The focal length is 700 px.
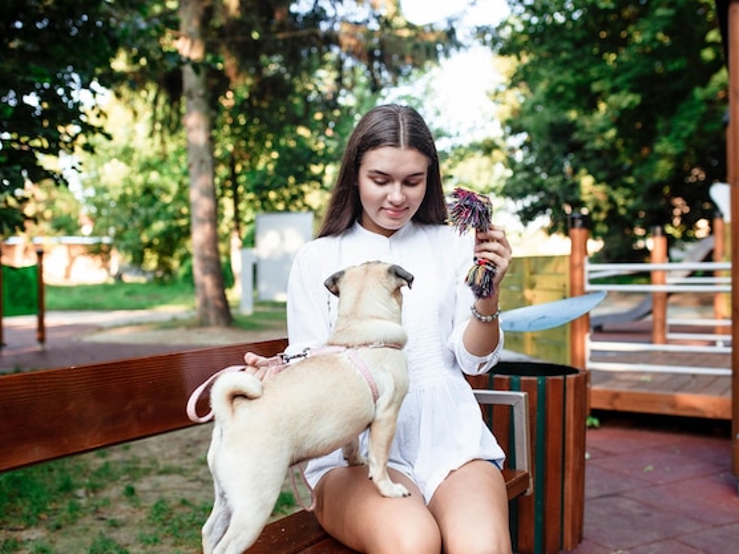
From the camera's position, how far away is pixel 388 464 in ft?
7.50

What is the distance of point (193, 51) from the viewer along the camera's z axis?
12436mm

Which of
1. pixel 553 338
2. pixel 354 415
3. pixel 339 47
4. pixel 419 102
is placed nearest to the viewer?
pixel 354 415

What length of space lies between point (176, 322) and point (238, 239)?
5899 millimetres

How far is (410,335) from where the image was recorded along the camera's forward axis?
2.39 m

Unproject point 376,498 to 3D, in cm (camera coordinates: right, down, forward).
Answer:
(2, 64, 203)

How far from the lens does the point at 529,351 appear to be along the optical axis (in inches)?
280

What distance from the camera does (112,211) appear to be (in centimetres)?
2749

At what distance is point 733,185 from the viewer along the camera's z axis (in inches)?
161

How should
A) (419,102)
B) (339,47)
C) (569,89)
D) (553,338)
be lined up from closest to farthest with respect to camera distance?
(553,338), (339,47), (569,89), (419,102)

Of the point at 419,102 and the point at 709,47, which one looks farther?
the point at 419,102

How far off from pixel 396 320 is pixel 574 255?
436 centimetres

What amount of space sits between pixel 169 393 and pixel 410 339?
2.71ft

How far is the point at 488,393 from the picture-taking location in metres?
2.88

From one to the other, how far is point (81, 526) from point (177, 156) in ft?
66.7

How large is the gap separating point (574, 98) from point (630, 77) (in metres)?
2.46

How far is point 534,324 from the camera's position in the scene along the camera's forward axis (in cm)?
323

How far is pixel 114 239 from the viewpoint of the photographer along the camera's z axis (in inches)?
1124

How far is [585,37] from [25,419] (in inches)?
757

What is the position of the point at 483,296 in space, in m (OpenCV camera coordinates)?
(0.36, 0.06, 2.20)

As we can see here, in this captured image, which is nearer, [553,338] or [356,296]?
[356,296]

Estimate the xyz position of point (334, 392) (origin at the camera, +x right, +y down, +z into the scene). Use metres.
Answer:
(-0.09, 0.30, 1.84)

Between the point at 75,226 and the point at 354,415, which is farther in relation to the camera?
the point at 75,226
